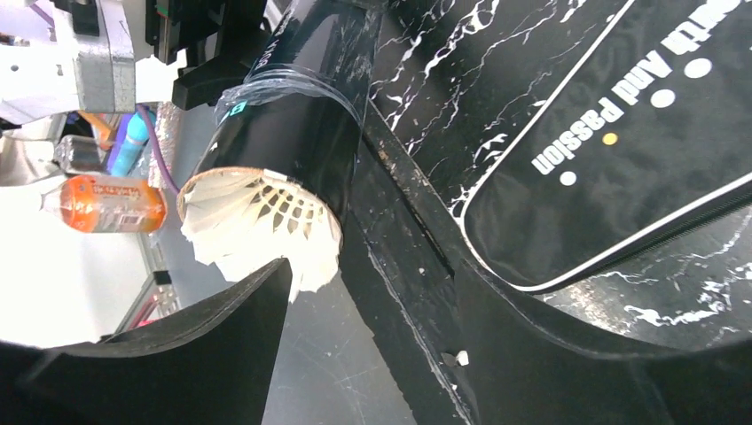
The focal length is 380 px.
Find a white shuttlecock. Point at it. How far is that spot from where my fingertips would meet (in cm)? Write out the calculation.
Where the fingertips would meet: pixel (372, 268), depth ≈ 14.9 cm
White shuttlecock: pixel (261, 222), depth ≈ 16.2 cm
Ahead = object depth − fingertip depth = 16.2 − 14.9 = 1.3 cm
Right of the fingertips ≈ -4.7 cm
Down from the fingertips ≈ -1.7 cm
Total distance = √(ahead² + right² + down²) = √(1.3² + (-4.7)² + (-1.7)²) = 5.2 cm
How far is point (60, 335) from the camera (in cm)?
188.2
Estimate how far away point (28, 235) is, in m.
1.996
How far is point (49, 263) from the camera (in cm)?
200.0
